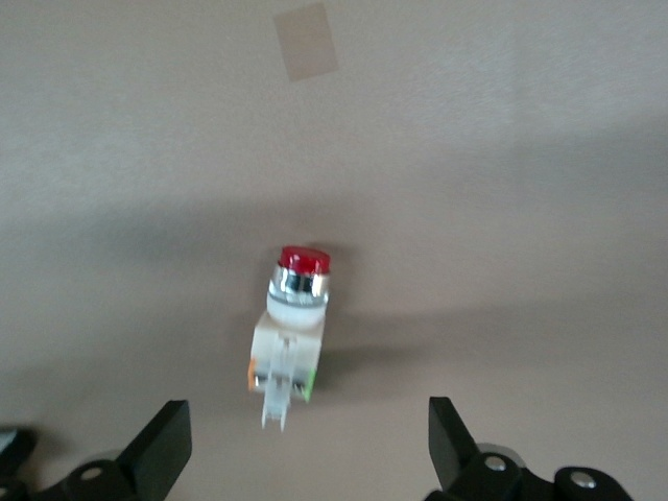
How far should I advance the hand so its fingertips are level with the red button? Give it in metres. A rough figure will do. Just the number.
0.02

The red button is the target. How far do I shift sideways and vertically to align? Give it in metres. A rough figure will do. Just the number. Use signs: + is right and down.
0.00, -0.06

